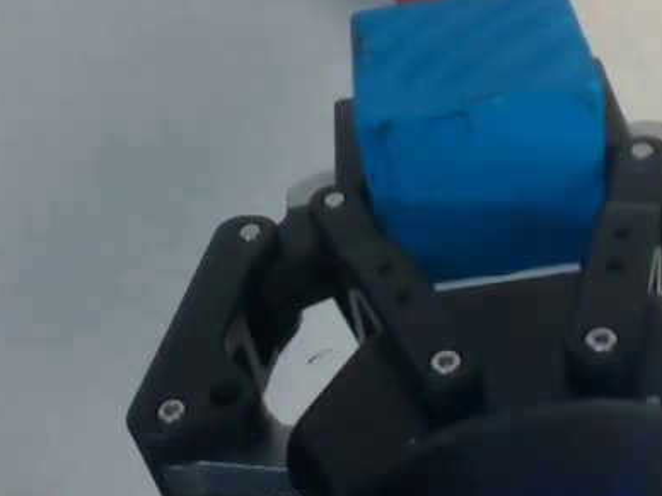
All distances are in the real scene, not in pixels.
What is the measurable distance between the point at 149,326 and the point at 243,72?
150 millimetres

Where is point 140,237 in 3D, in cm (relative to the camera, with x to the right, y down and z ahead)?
(-8.4, -0.4, 45.9)

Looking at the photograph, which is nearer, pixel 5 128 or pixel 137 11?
pixel 137 11

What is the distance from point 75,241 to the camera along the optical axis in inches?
18.18

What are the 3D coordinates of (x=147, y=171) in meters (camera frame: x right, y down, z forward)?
(-0.076, -0.032, 0.435)

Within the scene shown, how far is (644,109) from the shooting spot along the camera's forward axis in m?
0.407

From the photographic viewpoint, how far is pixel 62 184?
44.2 cm

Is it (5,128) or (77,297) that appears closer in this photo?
(5,128)

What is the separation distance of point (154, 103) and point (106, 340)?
5.53 inches

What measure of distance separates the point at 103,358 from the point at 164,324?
0.133 ft

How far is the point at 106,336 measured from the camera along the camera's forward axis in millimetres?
500

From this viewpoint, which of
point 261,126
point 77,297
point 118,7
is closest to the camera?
point 118,7

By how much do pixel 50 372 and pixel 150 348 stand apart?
0.180ft

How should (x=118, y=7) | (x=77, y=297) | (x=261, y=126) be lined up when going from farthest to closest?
(x=77, y=297) → (x=261, y=126) → (x=118, y=7)

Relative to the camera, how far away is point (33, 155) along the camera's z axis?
1.419 ft

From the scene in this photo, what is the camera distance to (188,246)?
1.513 ft

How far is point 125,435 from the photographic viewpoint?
0.549 m

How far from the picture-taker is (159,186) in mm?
440

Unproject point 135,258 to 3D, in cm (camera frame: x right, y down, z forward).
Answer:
(-8.7, 0.5, 46.7)

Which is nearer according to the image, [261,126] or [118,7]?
[118,7]

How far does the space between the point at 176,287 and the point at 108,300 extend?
1.34 inches

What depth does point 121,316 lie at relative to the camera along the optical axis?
1.610 ft

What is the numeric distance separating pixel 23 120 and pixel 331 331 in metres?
0.169
